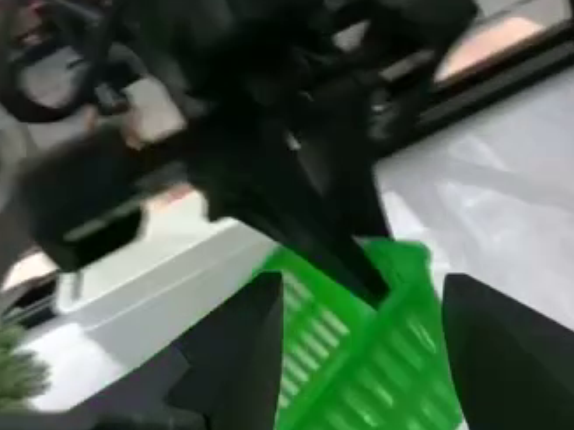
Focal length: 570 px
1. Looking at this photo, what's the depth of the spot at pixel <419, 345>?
17.5 cm
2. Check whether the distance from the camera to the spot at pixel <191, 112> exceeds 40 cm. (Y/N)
N
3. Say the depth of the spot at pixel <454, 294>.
9.6 cm
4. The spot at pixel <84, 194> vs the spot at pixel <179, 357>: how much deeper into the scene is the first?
9.9 cm
